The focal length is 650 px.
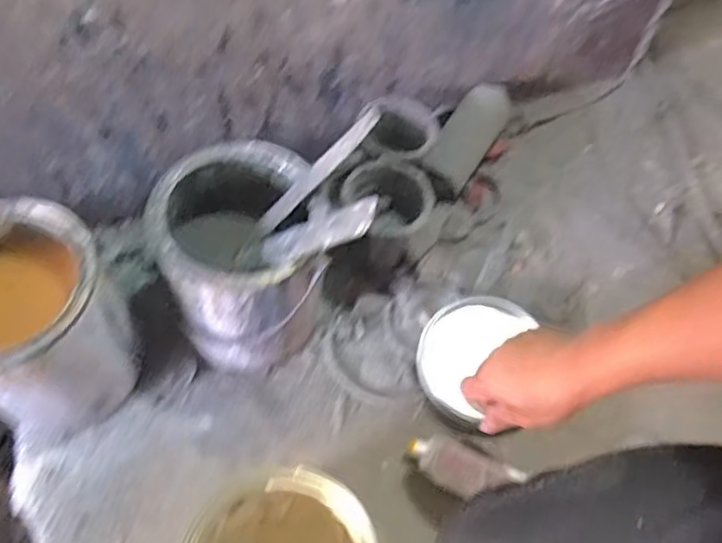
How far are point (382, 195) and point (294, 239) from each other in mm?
202

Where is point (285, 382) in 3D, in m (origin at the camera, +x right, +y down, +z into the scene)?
(-0.086, 0.126, 0.739)

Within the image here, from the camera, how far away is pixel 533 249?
86.8cm

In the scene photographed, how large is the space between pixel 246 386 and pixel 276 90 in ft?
1.112

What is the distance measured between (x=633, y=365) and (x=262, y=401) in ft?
1.337

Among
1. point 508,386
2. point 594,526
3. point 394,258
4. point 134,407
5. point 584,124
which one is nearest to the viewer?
point 594,526

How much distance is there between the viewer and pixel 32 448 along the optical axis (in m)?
0.700

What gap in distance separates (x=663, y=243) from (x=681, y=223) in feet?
0.151

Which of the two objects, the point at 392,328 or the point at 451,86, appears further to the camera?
the point at 451,86

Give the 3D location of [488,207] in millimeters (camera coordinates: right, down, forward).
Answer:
(171, -86, 876)

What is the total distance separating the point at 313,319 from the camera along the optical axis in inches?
31.09

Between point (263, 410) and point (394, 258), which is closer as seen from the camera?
point (263, 410)

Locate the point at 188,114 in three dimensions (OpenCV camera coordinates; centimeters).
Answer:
(-19.0, -17.3, 71.8)

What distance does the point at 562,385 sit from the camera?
50.9 cm

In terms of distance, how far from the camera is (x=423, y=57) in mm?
801

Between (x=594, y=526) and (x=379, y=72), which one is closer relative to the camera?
(x=594, y=526)

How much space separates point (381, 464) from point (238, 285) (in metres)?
0.271

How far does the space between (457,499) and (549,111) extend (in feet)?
1.942

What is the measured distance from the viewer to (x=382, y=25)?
728 mm

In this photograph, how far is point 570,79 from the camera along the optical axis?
97.5cm

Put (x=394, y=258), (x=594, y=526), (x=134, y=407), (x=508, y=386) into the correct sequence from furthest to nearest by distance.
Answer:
(x=394, y=258) > (x=134, y=407) > (x=508, y=386) > (x=594, y=526)

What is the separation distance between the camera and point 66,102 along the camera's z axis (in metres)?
0.646

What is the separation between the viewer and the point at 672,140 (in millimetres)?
1002
